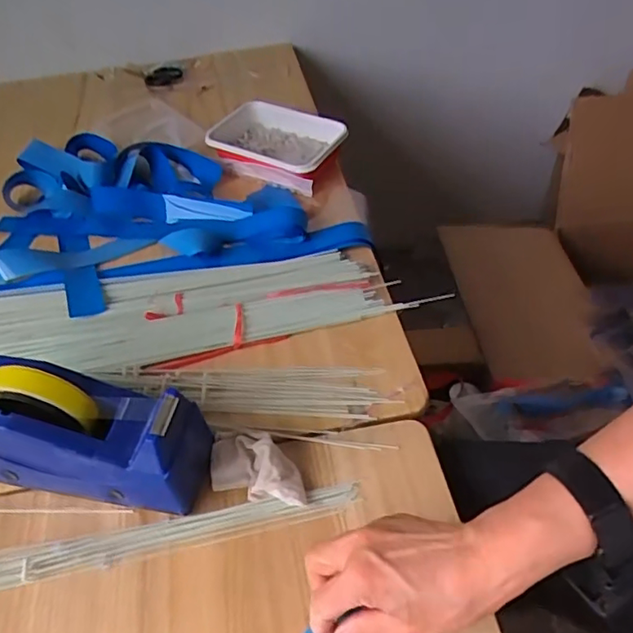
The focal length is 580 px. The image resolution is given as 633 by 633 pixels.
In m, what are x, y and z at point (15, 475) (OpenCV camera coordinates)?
(-0.239, 0.127, 0.458)

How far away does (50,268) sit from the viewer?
0.631 meters

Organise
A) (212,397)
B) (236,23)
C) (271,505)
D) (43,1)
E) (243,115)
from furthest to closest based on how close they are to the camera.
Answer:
(43,1), (236,23), (243,115), (212,397), (271,505)

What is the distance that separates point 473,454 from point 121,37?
37.62 inches

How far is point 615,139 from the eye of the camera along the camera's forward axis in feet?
3.039

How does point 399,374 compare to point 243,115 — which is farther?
point 243,115

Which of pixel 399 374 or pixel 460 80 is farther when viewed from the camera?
pixel 460 80

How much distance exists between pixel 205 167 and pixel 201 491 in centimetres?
44.7

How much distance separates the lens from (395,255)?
4.560ft

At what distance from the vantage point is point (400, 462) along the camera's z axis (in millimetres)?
479

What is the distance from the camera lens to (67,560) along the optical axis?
0.436 metres

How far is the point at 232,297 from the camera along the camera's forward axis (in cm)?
58.3

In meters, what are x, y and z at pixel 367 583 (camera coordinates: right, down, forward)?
(0.030, 0.158, 0.342)

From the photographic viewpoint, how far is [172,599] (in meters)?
0.416

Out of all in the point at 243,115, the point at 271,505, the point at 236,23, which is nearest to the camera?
the point at 271,505

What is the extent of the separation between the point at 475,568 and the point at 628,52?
123.0 centimetres

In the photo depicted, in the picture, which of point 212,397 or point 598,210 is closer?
point 212,397

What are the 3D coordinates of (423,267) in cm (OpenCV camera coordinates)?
(26.1, -11.8, 140.4)

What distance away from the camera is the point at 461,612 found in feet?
1.068

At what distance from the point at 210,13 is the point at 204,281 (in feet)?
1.685

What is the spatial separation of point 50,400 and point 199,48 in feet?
2.576

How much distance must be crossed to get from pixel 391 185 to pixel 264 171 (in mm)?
827

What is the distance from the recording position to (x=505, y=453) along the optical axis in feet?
1.657
